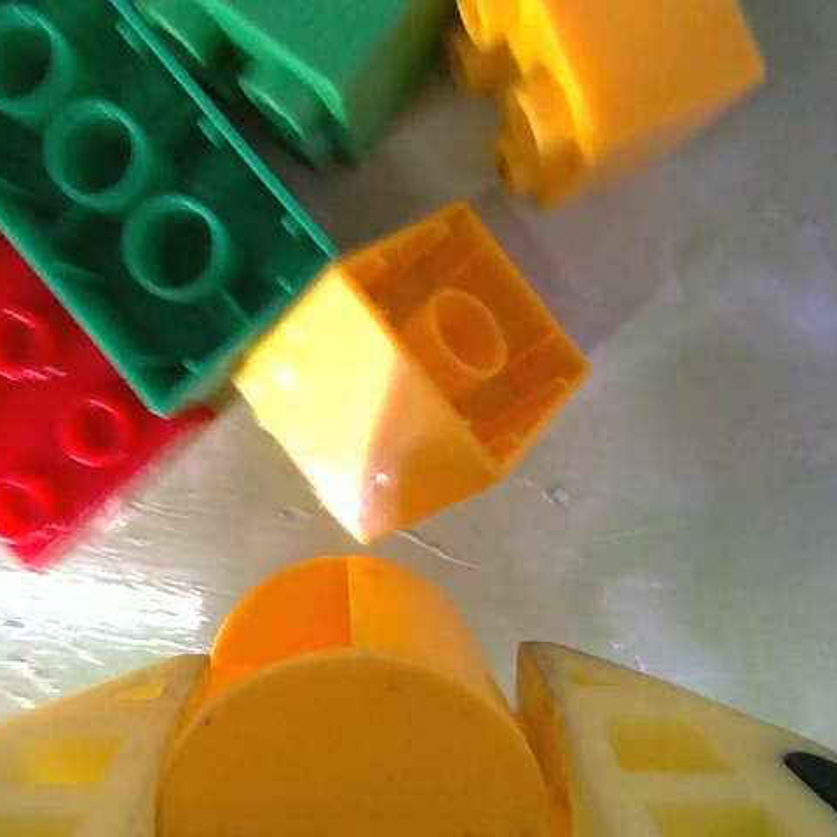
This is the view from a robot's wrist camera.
How far off is the green block at (68, 121) from the fingertips in each gripper direction in centimeters? Return JSON. Use signs: + is right and up and forward.
=> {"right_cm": -3.8, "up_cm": 7.1, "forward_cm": 2.7}
